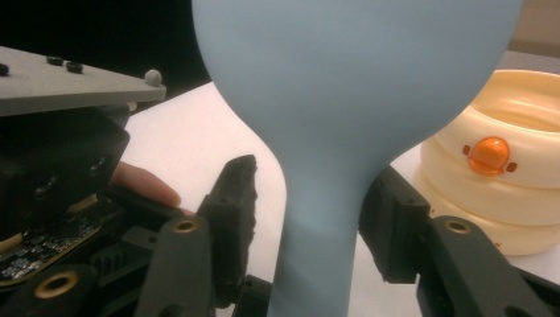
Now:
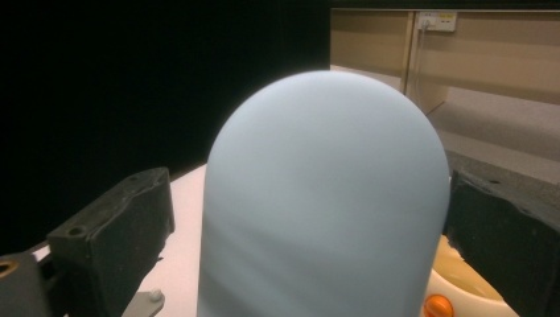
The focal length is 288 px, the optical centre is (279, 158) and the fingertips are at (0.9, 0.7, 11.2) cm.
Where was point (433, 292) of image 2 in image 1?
[486, 135]
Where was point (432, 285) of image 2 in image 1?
[483, 129]
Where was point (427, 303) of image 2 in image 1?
[476, 146]
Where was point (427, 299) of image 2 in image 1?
[478, 142]
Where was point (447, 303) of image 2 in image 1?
[502, 144]
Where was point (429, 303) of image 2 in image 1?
[479, 146]
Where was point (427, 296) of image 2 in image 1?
[478, 139]
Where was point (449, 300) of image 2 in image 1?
[505, 140]
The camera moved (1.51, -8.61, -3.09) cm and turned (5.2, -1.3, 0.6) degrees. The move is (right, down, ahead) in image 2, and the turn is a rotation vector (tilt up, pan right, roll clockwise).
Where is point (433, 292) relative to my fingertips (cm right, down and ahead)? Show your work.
Same point in image 1: (486, 135)
Lens distortion: small
Without the rotation = (486, 135) rotated by (-5.2, 1.3, -0.6) degrees = (495, 159)
Parallax in y = 159 − 292 = -133 px
Pixels from centre = 159 − 158 = 1 px
Depth = (focal length × move down − pixels from centre × move ahead) / parallax = (288 × (-8.61) − 1 × (-3.09)) / (-133) = (-2479.68 − (-3.09)) / (-133) = -2476.59 / (-133) = 18.6 cm
Right of the camera ≈ 10.1 cm
Down from the camera ≈ 8.8 cm
Offset = (right, down, depth) − fingertips = (10.1, 8.8, 18.6) − (0.9, 0.7, 11.2) = (9.2, 8.1, 7.4) cm
Between the fingers? no
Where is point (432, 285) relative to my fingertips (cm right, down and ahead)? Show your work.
Same point in image 1: (483, 129)
Lens distortion: small
Without the rotation = (483, 129) rotated by (-5.2, 1.3, -0.6) degrees = (492, 153)
Parallax in y = 153 − 285 = -132 px
Pixels from centre = 153 − 158 = -5 px
Depth = (focal length × move down − pixels from centre × move ahead) / parallax = (288 × (-8.61) − (-5) × (-3.09)) / (-132) = (-2479.68 − 15.45) / (-132) = -2495.13 / (-132) = 18.9 cm
Right of the camera ≈ 10.1 cm
Down from the camera ≈ 8.5 cm
Offset = (right, down, depth) − fingertips = (10.1, 8.5, 18.9) − (0.9, 0.7, 11.2) = (9.2, 7.8, 7.7) cm
Between the fingers? no
